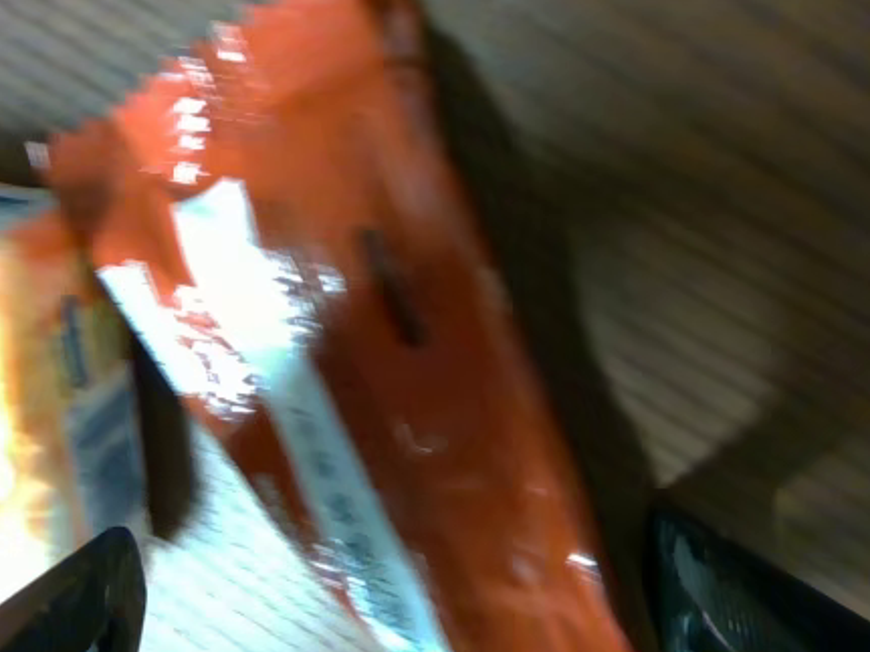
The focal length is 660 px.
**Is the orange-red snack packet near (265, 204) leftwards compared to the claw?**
Yes

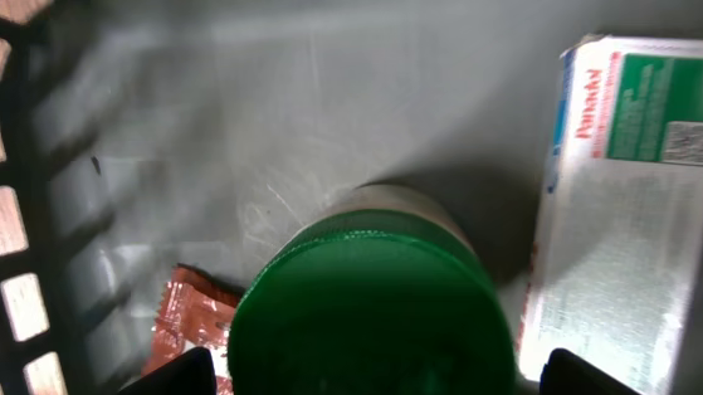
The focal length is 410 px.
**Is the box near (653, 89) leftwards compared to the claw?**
No

